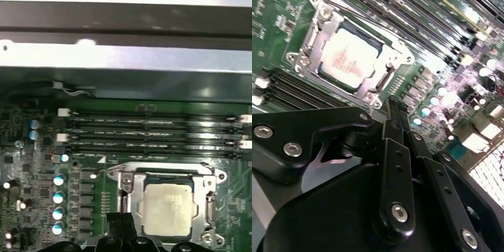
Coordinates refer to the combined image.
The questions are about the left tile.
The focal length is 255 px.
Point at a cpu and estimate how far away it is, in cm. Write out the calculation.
Position in the image: (169, 208)
Opposite edges: (166, 183), (166, 236)
Span in the image = 236 - 183 = 53 px
Real span ~ 4.4 cm
Distance from the camera = focal length * real span / span in the image = 255 * 4.4 / 53 = 21.2 cm
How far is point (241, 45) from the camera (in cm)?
7.0
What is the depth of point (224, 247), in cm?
21.6
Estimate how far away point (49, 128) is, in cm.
22.1
